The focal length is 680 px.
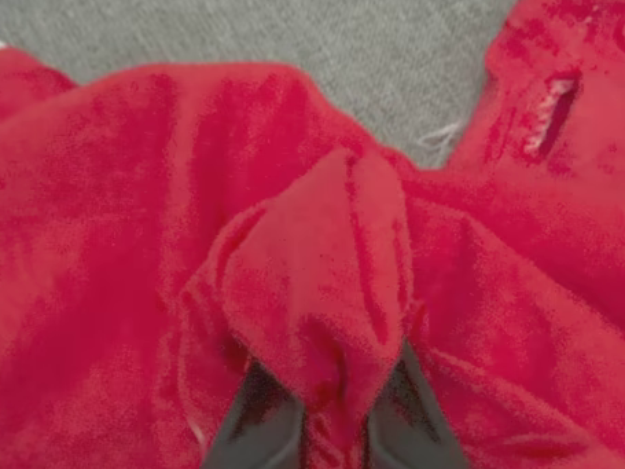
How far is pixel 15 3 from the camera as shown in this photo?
0.162m

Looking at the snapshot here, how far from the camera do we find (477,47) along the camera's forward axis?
162 mm

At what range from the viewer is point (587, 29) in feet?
0.514

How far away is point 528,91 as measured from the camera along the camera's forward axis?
151 mm

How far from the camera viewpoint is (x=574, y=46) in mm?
156

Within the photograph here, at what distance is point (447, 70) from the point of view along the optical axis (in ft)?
0.521
